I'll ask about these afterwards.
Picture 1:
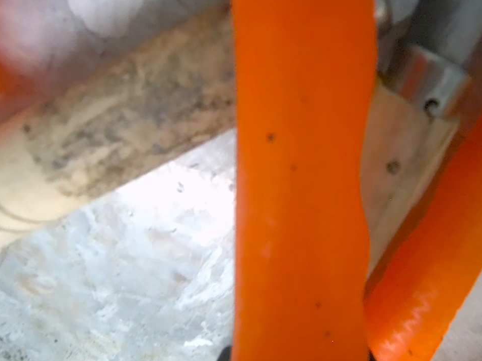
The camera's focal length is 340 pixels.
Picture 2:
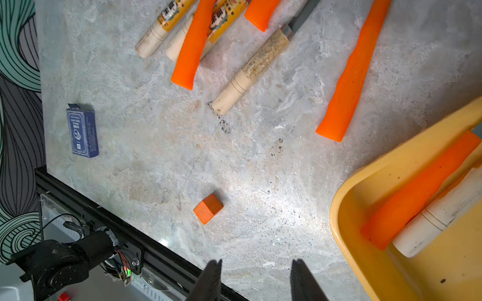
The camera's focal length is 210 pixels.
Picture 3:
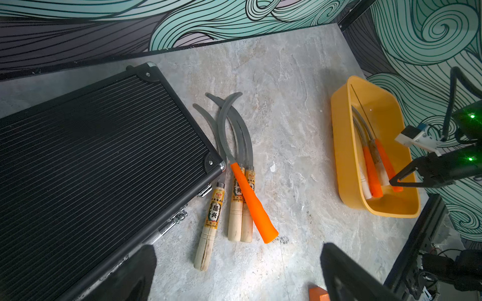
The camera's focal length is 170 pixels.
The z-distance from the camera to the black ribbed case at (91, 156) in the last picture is 215 millimetres.
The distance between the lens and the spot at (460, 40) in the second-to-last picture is 187 millimetres.
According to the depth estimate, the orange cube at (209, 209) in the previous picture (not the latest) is 322 millimetres from the camera.
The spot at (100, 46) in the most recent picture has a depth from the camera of 296 millimetres.
